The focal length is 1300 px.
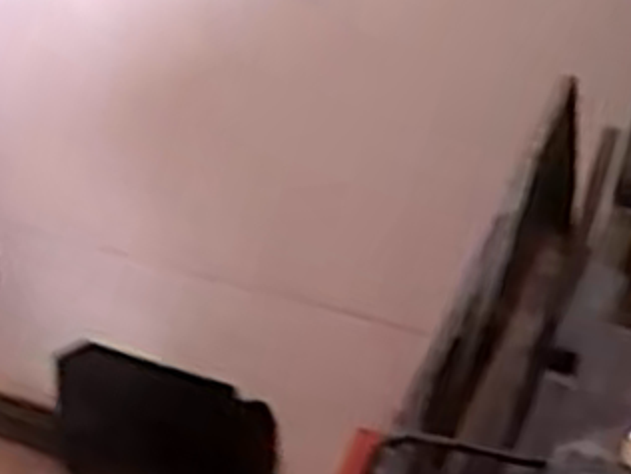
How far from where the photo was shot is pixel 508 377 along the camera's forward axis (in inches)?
28.52

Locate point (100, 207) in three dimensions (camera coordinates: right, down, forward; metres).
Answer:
(-0.219, -0.029, 1.380)

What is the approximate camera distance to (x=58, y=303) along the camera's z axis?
1.510m

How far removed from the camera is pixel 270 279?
139.0cm

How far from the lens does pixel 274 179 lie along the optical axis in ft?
4.475

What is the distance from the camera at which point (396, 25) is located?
1.223 metres

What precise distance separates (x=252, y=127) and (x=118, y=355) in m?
0.362

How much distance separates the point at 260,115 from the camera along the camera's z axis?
52.47 inches

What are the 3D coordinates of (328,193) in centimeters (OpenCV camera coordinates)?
(1.5, -4.4, 134.7)

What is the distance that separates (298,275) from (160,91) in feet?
0.762

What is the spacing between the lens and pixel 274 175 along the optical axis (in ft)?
4.462

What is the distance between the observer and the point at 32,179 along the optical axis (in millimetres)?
1371

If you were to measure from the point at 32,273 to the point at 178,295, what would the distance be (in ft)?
0.564

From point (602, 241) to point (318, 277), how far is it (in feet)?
2.142

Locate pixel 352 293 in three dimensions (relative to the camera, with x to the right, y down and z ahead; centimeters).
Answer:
(3.9, 5.8, 135.3)

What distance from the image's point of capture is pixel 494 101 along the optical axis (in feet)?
3.920

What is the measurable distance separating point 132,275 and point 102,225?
0.076 m
